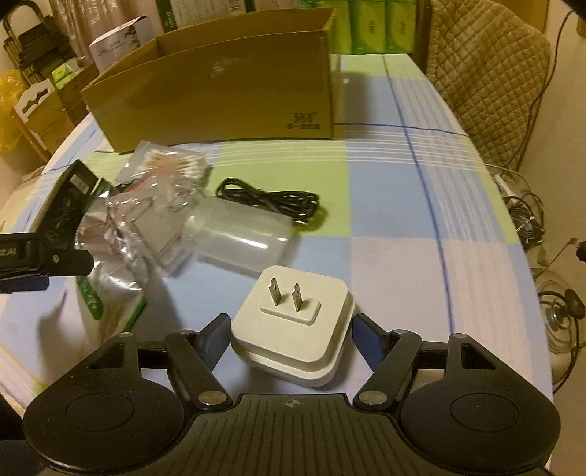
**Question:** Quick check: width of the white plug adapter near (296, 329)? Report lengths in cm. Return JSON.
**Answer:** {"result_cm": 5.5}

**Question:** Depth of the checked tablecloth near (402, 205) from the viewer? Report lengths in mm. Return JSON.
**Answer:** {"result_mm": 228}

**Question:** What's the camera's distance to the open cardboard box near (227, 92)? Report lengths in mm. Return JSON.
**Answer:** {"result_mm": 249}

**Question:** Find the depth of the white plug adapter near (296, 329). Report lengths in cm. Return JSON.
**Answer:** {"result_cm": 12.3}

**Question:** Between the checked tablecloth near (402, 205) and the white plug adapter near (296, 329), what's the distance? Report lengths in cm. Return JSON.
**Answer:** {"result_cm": 16.3}

